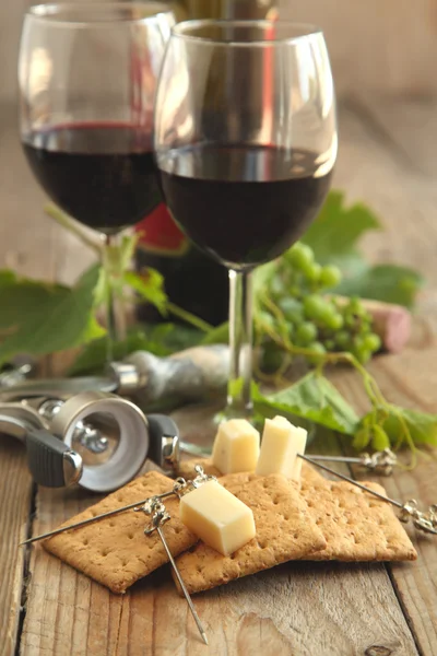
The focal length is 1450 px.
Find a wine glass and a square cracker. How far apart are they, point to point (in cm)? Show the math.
Wine glass: at (246, 151), depth ≈ 63.8 cm
Square cracker: at (122, 537), depth ≈ 57.5 cm
Gap in the image plane ≈ 16.8 cm
Depth gap = 63.8 − 57.5 = 6.3 cm
Total distance = √(gap in the image plane² + depth gap²) = √(16.8² + 6.3²) = 17.9 cm
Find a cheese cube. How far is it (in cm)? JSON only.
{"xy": [217, 517], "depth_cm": 55.4}
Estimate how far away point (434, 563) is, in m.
0.583
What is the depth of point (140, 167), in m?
0.690
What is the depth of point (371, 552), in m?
0.571
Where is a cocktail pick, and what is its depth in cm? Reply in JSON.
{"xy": [138, 504], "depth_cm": 58.9}
